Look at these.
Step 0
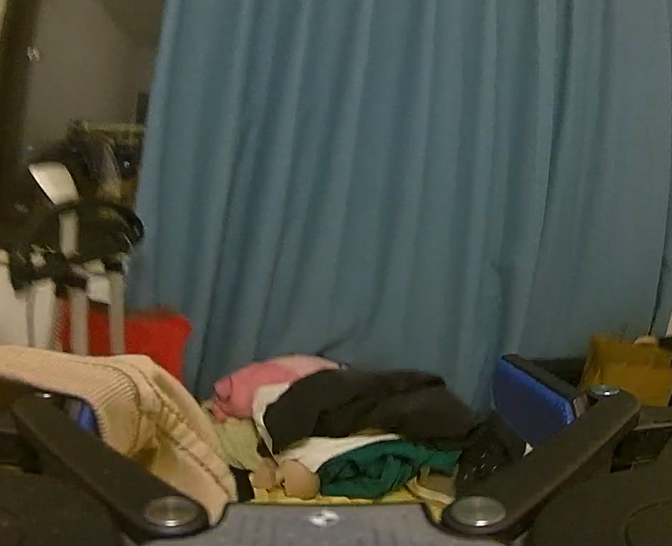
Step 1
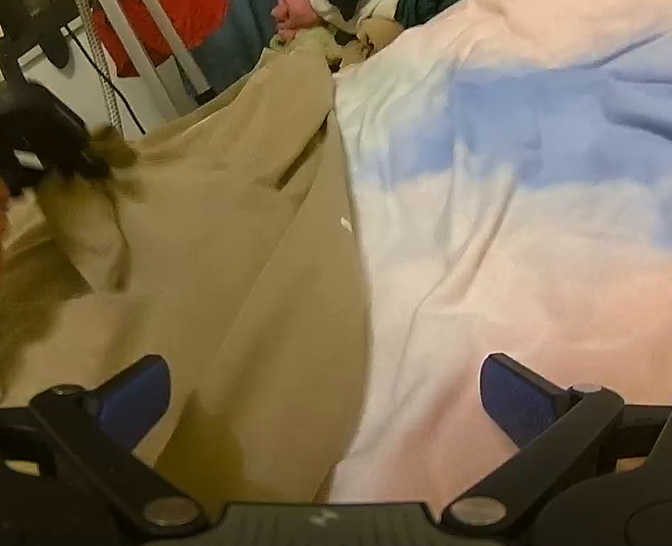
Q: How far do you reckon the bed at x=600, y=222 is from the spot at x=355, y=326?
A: 0.10 metres.
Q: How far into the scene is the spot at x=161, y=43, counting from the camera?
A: 1.01 metres.
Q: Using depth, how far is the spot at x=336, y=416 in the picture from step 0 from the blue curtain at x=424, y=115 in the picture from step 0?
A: 0.80 metres.
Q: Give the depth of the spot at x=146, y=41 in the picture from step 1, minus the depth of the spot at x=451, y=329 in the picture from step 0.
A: -0.47 metres.
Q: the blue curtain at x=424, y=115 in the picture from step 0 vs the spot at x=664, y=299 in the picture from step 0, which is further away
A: The spot at x=664, y=299 in the picture from step 0.
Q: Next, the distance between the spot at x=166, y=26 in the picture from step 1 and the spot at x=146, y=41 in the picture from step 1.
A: 0.06 metres.
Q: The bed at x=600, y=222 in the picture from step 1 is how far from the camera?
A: 0.19 metres.
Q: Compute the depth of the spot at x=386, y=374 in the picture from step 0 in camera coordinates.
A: 1.10 metres.
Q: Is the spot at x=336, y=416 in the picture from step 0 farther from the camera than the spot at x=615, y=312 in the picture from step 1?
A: Yes.
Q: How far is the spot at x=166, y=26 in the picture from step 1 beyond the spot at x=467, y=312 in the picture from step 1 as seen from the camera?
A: 0.78 metres.
